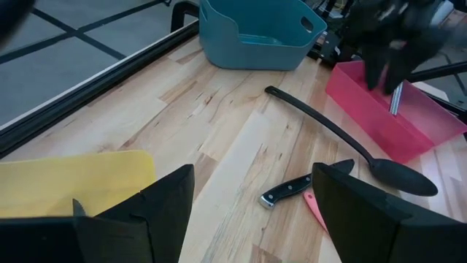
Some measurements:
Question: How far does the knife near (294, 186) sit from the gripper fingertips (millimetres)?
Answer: About 258 millimetres straight-line.

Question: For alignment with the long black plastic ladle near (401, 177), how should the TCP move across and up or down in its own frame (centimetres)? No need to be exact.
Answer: The alignment correction needed for the long black plastic ladle near (401, 177) in the end effector's frame is 27 centimetres right and 15 centimetres down.

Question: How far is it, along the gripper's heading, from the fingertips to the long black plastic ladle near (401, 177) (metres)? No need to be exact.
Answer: The long black plastic ladle near (401, 177) is 0.25 metres ahead.

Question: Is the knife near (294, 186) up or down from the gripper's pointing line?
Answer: In gripper coordinates, the vertical direction toward the knife near (294, 186) is down.

